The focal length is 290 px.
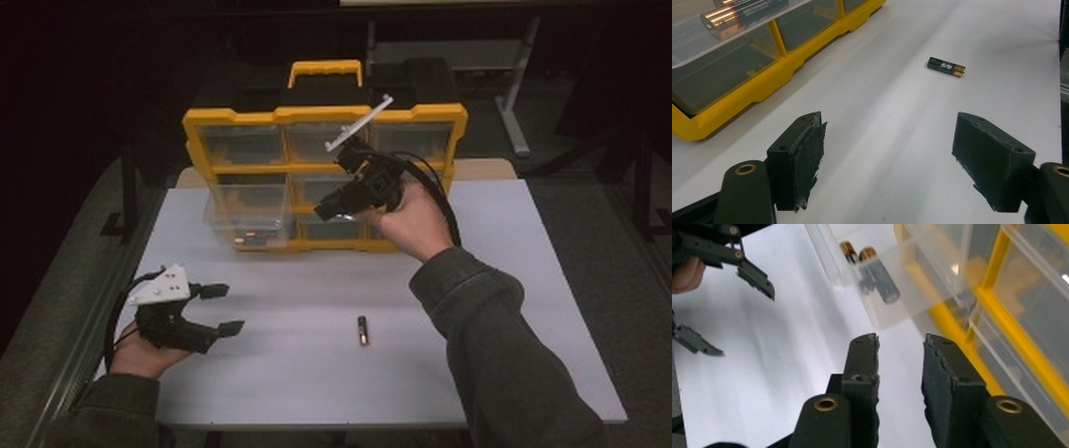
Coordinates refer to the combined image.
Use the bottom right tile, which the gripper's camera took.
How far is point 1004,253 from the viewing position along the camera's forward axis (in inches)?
7.15

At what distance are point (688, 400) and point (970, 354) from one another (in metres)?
0.324

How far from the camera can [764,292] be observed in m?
0.266

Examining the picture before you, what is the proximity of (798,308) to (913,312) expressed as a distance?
20.6 cm

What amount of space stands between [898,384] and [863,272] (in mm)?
185

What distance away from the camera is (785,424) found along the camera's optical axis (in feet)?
1.040

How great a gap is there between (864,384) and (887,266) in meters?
0.103

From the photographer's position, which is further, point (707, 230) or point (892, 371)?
point (892, 371)

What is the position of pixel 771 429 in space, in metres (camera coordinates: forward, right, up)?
(0.316, -0.108, -0.102)

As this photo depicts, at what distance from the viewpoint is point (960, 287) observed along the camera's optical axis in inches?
8.29

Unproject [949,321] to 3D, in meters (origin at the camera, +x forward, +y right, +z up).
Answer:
(0.313, 0.084, 0.015)

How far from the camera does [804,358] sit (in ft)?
1.143

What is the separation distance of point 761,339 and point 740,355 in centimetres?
3.2

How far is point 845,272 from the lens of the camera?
5.97 inches

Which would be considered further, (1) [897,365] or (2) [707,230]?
(1) [897,365]

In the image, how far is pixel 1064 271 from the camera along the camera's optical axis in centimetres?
13.4

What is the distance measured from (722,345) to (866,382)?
1.153 ft

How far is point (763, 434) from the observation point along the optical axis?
315 mm

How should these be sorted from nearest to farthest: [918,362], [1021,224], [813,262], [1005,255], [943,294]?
1. [1021,224]
2. [1005,255]
3. [943,294]
4. [918,362]
5. [813,262]

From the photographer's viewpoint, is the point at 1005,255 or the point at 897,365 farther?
the point at 897,365

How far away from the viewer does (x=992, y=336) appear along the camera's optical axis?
8.92 inches

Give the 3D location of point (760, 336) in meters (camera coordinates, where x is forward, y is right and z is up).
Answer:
(0.370, -0.139, -0.001)

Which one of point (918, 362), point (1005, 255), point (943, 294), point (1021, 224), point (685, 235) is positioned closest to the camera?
point (1021, 224)
